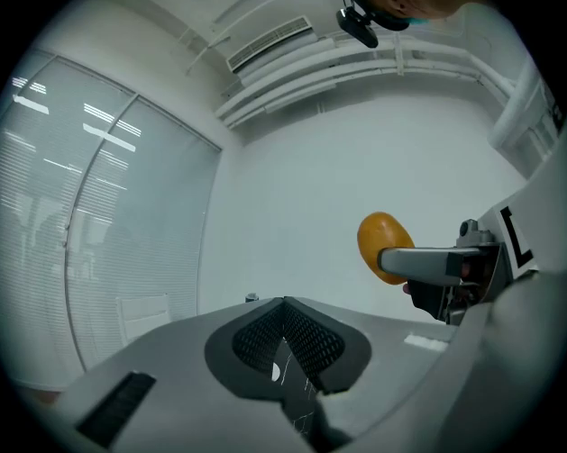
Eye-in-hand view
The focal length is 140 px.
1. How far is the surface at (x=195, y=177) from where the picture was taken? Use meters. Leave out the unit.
1.167
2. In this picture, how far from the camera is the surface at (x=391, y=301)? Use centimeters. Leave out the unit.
61.9
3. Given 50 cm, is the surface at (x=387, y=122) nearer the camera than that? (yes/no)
No.
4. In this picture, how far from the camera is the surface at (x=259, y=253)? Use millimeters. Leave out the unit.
1161
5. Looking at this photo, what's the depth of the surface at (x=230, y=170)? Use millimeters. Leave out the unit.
1537
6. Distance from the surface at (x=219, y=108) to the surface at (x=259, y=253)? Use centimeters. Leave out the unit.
174.1
